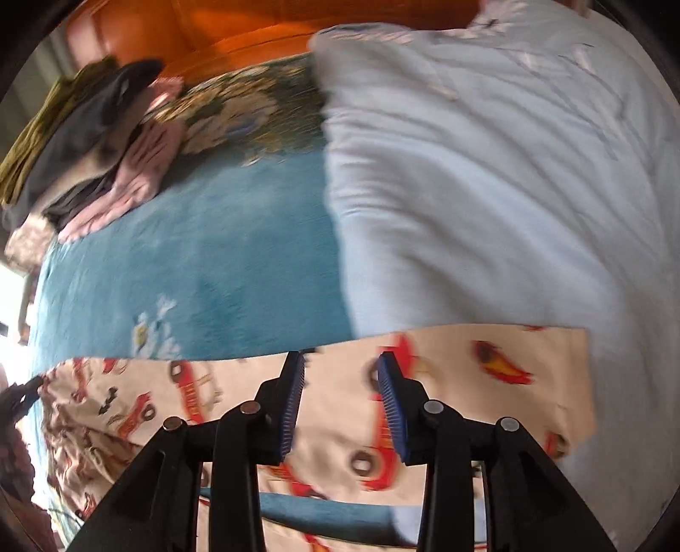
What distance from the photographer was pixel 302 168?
1.013ft

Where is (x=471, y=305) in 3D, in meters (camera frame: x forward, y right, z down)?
(0.171, 0.095, 0.010)

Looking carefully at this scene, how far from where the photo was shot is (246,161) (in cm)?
32.6

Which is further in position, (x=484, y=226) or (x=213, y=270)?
(x=213, y=270)

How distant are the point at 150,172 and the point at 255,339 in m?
0.329

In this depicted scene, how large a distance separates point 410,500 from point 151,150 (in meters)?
0.565

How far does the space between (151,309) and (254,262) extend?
0.478 feet

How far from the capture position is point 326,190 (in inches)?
11.41

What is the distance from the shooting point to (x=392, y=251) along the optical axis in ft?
0.631

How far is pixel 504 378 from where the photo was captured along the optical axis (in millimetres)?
148

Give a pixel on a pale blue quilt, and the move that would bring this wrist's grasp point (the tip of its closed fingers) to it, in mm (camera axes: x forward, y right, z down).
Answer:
(489,170), offset (67, 140, -150)

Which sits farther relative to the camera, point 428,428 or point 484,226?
point 484,226

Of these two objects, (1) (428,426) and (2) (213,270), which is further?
(2) (213,270)

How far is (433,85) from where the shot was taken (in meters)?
0.276

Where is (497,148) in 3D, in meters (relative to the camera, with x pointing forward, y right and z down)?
(0.200, 0.161, -0.146)

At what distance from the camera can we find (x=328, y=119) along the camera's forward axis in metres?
0.284

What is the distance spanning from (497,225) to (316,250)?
0.177 metres

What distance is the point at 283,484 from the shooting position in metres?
0.162
